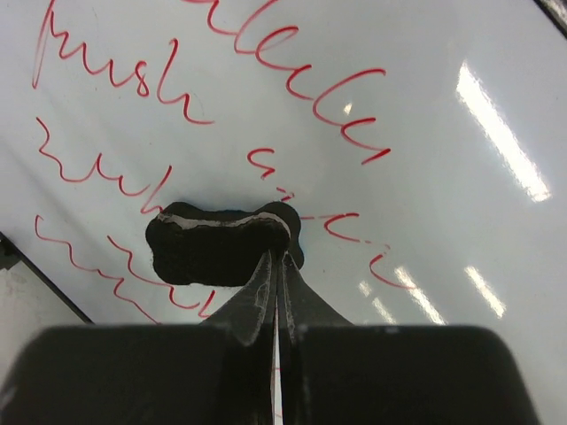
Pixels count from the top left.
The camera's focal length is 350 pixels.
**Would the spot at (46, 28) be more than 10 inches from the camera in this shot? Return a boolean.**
False

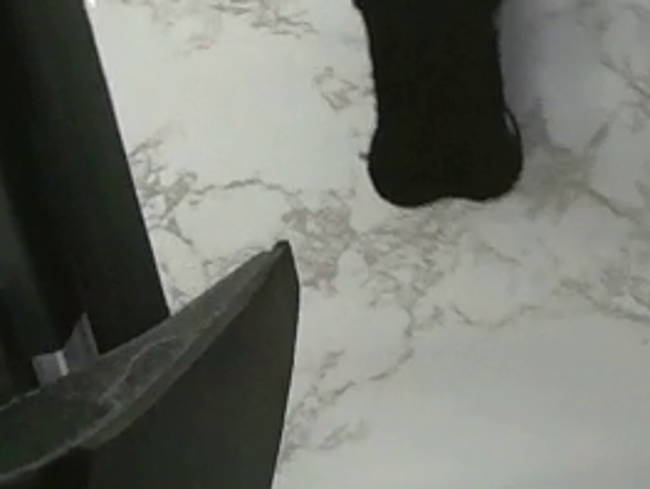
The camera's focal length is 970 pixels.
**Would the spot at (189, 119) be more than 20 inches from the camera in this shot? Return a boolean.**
False

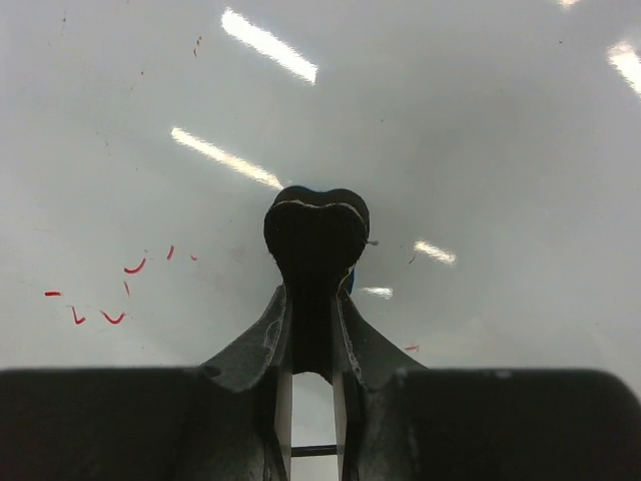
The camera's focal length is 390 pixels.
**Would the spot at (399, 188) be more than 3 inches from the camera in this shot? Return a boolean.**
True

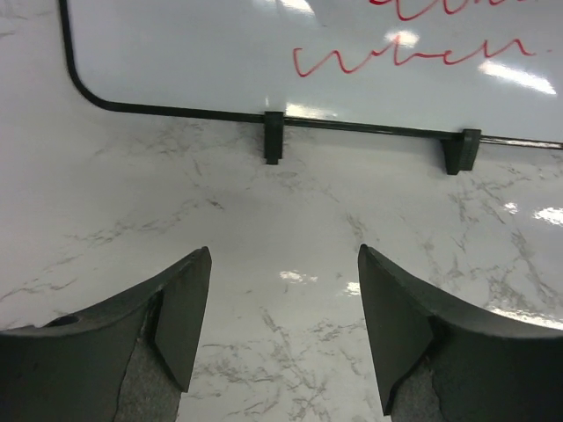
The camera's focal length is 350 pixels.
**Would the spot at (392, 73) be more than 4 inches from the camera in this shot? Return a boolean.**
True

